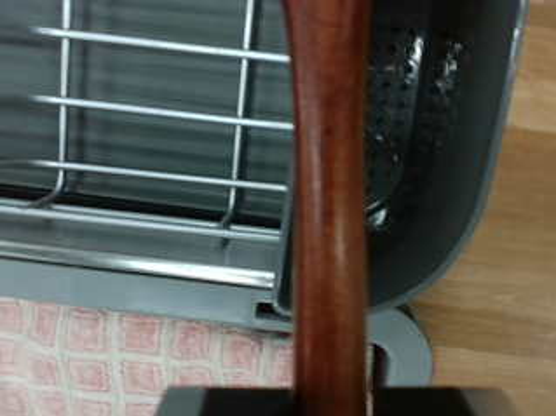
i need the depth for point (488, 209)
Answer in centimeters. ~29.8 cm
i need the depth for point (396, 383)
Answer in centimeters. ~19.7 cm
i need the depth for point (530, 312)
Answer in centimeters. ~31.0 cm
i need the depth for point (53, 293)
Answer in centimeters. ~20.1 cm
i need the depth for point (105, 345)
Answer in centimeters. ~22.5 cm
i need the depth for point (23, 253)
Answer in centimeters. ~19.8 cm
